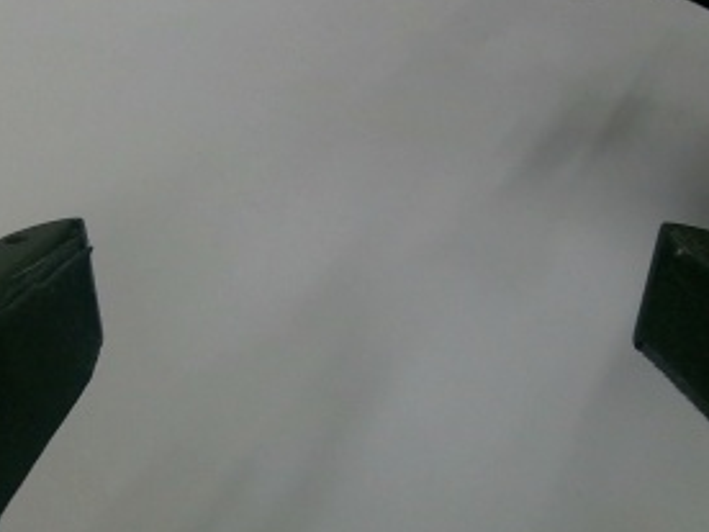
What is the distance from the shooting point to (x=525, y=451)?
0.619ft

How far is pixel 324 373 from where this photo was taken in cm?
19.1

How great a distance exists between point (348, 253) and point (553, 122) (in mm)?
136

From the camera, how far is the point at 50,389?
0.075m

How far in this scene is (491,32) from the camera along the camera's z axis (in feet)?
1.024

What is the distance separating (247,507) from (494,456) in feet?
0.264

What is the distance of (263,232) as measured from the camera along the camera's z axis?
0.218m

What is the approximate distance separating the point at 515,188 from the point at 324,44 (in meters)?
0.122

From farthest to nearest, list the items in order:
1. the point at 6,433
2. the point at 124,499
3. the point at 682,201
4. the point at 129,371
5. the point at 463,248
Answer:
1. the point at 682,201
2. the point at 463,248
3. the point at 129,371
4. the point at 124,499
5. the point at 6,433

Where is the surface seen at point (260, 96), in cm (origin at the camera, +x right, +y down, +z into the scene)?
(-4.4, -8.0, 25.8)

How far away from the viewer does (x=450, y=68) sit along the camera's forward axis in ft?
0.952

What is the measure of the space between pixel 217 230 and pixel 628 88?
0.768ft

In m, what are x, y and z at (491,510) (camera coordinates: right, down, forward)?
(0.043, 0.076, 0.176)

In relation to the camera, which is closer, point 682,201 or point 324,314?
point 324,314

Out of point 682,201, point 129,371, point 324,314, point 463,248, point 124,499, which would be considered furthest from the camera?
point 682,201

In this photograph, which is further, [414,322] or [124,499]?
[414,322]

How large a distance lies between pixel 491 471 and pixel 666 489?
0.197 ft

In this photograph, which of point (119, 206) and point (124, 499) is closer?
point (124, 499)

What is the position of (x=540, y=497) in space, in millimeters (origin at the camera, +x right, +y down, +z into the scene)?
(59, 74, 181)

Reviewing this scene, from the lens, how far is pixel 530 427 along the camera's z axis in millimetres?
193

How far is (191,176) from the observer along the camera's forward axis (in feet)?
0.746

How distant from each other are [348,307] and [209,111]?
4.48 inches

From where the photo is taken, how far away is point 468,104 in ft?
0.911
